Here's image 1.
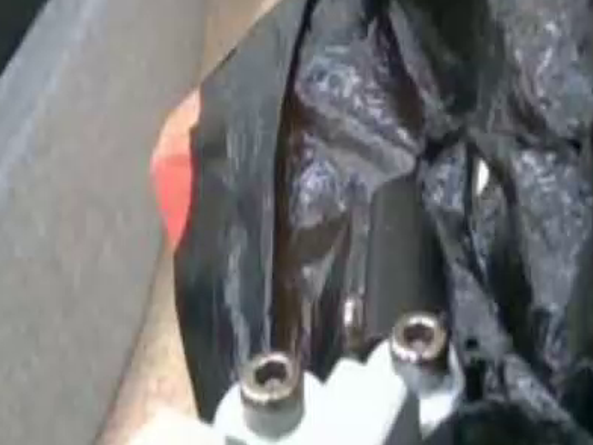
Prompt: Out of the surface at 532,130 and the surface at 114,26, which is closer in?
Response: The surface at 532,130.

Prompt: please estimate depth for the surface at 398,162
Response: About 0.122 m.

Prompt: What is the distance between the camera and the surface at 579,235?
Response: About 0.095 m.

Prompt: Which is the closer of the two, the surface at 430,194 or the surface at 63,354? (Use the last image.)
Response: The surface at 430,194.

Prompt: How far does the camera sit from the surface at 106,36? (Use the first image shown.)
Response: About 0.635 m.

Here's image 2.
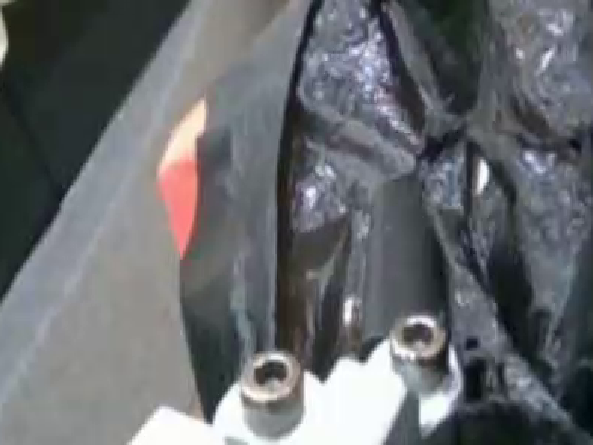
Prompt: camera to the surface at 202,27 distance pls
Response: About 0.771 m.

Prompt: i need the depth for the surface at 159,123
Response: About 0.665 m.

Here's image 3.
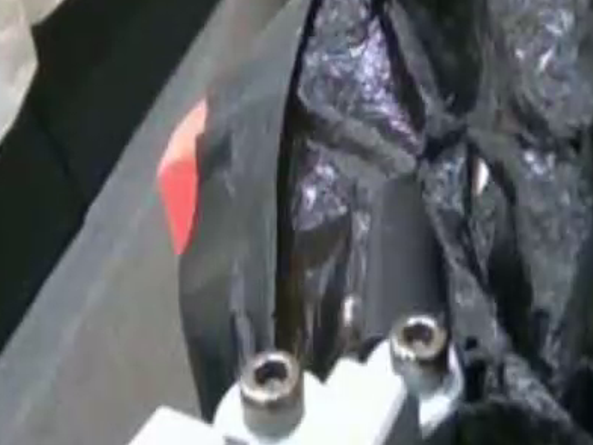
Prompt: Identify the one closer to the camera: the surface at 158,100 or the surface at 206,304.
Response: The surface at 206,304.

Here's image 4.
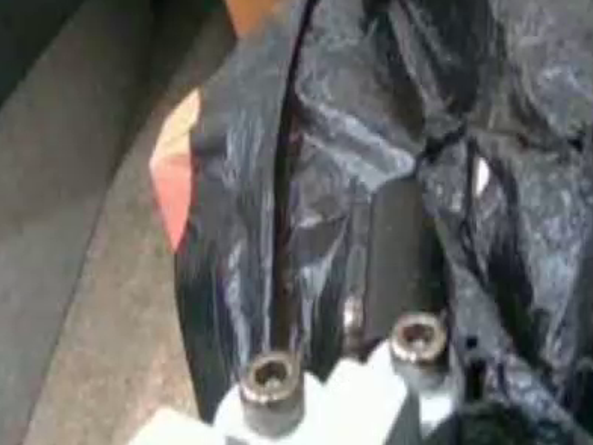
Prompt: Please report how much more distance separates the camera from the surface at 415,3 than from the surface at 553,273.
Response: About 0.034 m.

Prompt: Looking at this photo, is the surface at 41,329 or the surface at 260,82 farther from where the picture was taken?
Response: The surface at 41,329.

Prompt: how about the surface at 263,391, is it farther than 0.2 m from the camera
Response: No.

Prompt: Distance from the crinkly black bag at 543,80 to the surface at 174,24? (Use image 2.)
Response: About 0.679 m.

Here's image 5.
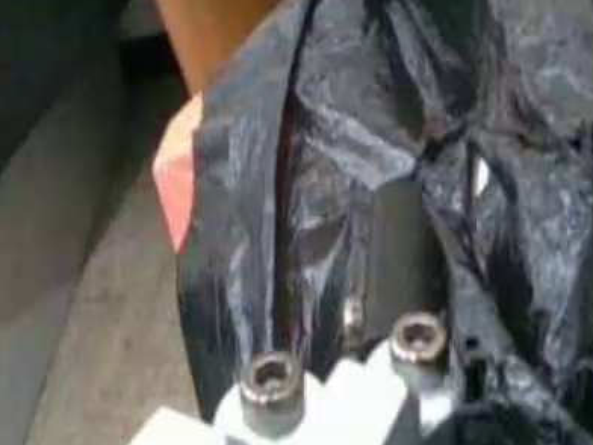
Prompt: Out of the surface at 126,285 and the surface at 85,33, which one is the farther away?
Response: The surface at 126,285.

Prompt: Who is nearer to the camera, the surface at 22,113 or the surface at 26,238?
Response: The surface at 22,113.

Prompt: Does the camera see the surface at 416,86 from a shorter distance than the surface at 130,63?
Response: Yes.

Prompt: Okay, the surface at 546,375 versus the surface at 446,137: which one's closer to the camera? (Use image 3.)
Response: The surface at 546,375.

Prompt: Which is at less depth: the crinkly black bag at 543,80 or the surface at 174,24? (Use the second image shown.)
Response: The crinkly black bag at 543,80.

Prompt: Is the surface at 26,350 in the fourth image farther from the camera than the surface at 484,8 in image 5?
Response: Yes.

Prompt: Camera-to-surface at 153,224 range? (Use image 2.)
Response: About 0.633 m.

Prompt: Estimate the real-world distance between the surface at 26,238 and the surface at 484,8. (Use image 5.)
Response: About 0.654 m.

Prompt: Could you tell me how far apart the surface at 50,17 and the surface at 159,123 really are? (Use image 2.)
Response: About 0.118 m.

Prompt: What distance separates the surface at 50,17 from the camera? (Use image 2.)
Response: About 0.581 m.

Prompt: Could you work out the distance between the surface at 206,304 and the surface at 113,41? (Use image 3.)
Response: About 0.538 m.

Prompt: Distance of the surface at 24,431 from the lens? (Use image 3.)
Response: About 0.494 m.

